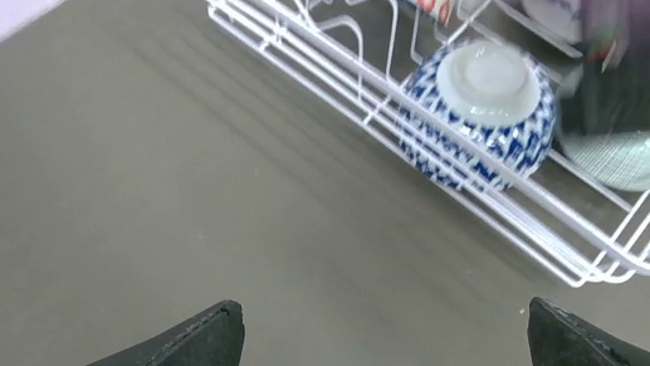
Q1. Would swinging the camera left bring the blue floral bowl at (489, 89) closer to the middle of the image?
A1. No.

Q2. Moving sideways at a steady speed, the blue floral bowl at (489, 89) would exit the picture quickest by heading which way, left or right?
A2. Right.

